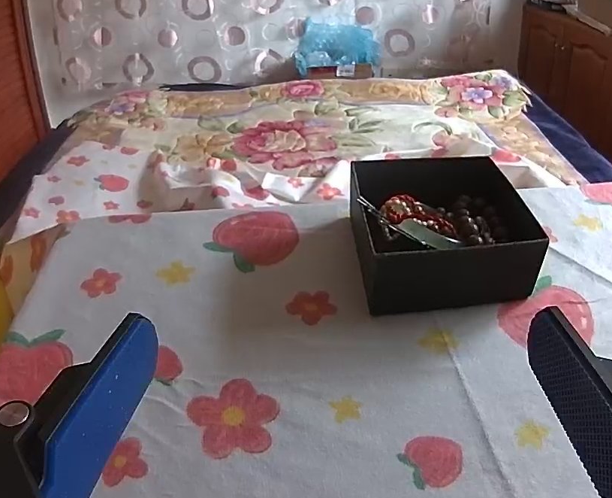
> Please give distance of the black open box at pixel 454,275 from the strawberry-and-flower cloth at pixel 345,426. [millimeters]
roughly 123 mm
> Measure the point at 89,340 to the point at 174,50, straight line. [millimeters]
roughly 1970 mm
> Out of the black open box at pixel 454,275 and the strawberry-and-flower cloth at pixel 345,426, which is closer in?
the strawberry-and-flower cloth
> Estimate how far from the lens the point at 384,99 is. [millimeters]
roughly 1348 mm
